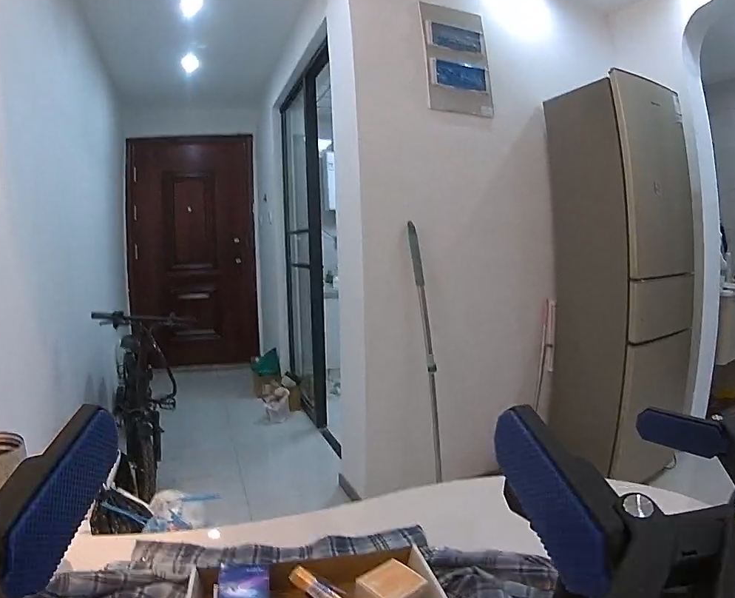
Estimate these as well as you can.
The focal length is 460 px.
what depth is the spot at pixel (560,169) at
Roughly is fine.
The camera is 1.9 metres from the spot at pixel (560,169).

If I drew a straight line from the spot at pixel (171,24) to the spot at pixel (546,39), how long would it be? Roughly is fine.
2.1 metres or so.

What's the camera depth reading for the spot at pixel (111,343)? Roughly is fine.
Looks like 2.9 metres.

